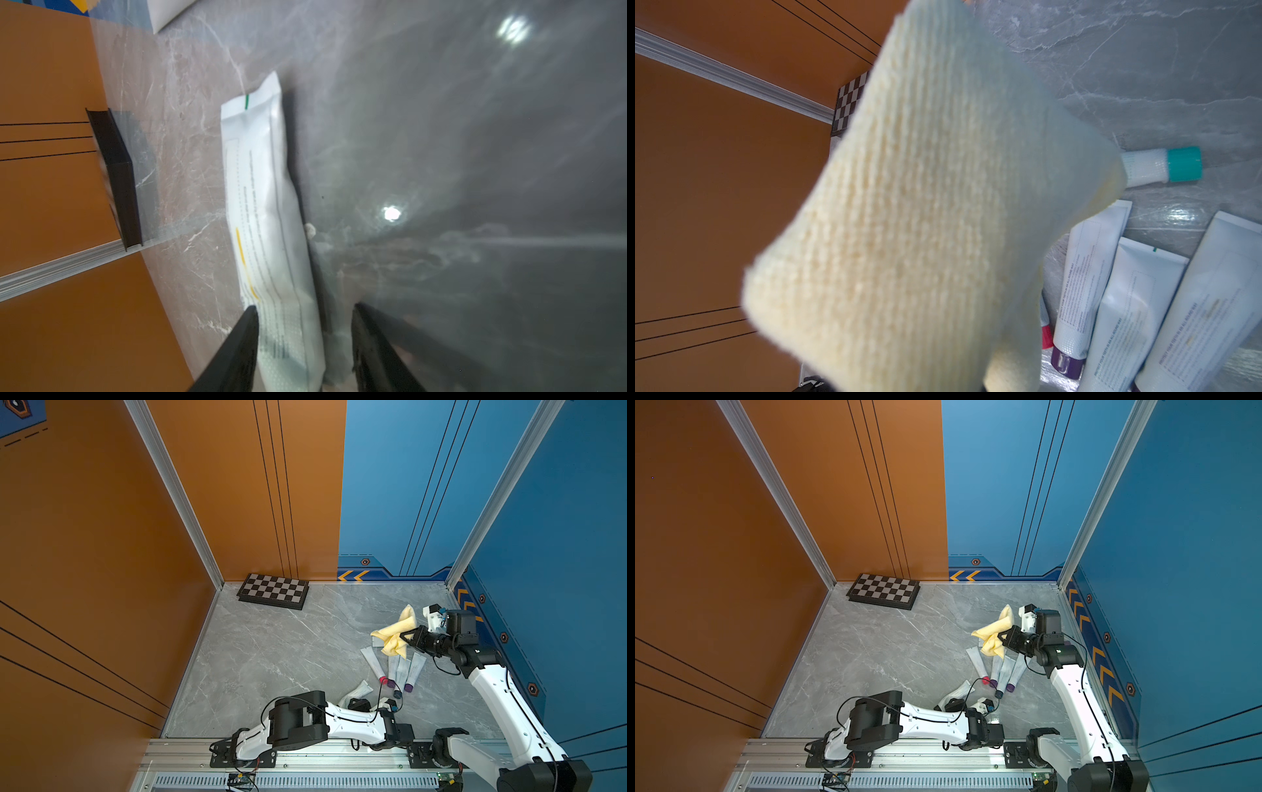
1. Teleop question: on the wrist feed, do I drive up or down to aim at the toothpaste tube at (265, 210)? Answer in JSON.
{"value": "up"}
